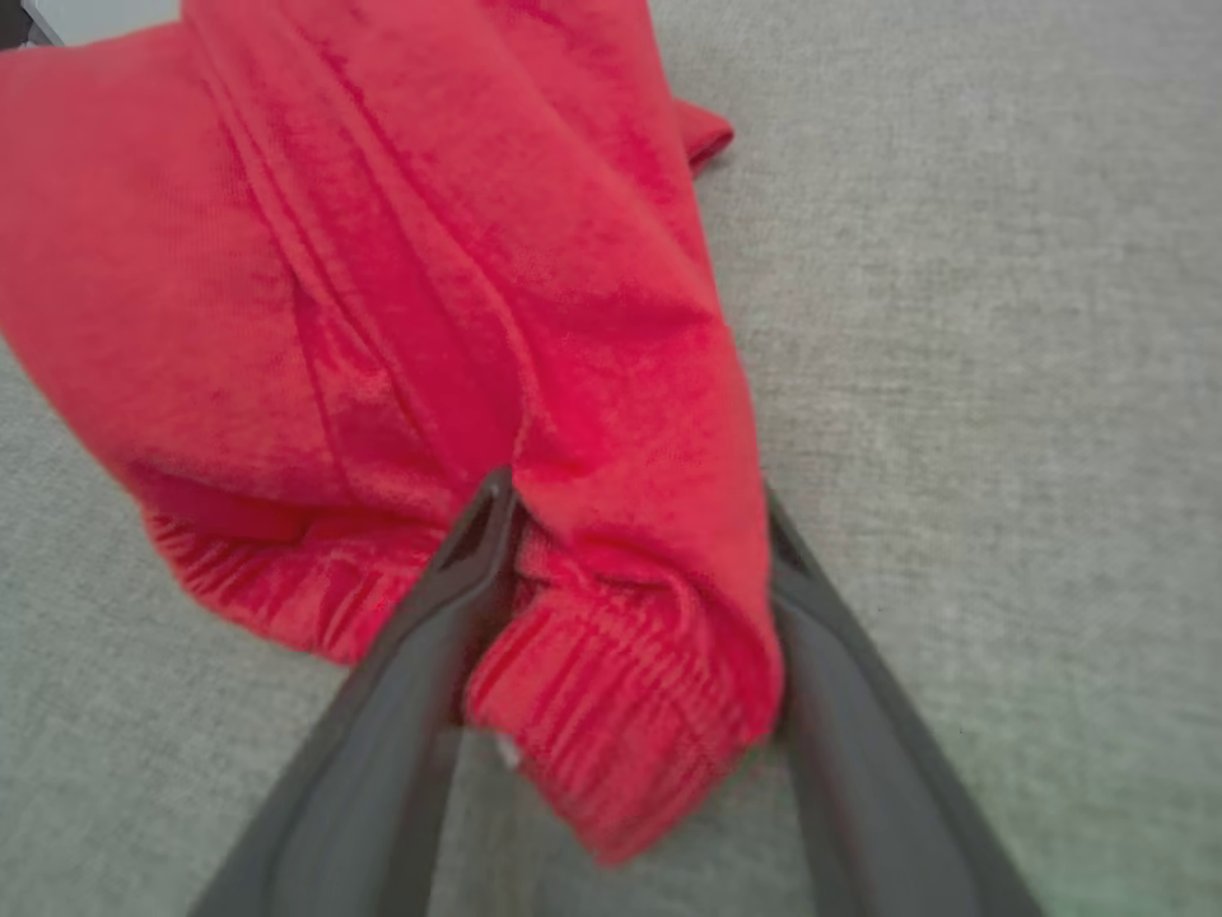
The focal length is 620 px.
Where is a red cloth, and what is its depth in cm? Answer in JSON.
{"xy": [331, 227], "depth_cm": 9.4}
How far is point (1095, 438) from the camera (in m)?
0.088
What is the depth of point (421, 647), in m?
0.073
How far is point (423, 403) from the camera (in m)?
0.094
